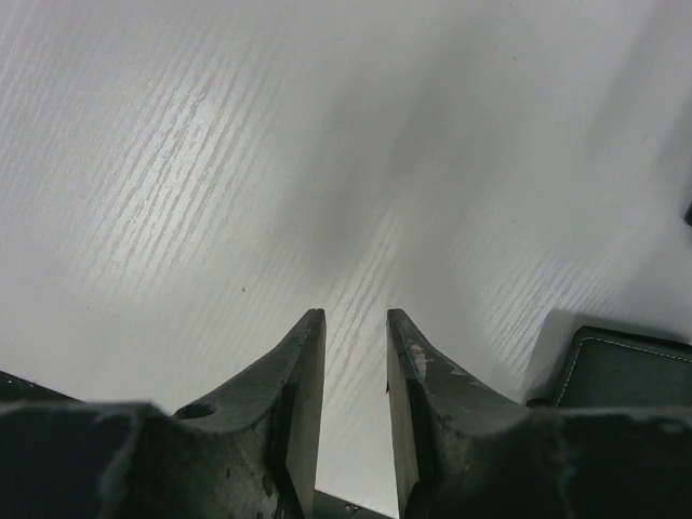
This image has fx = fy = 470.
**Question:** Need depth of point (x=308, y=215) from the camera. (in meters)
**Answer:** I'd estimate 0.191 m.

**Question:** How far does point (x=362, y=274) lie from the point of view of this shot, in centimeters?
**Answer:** Point (x=362, y=274) sits about 20.0 cm away.

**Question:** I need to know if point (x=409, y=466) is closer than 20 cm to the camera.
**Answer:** yes

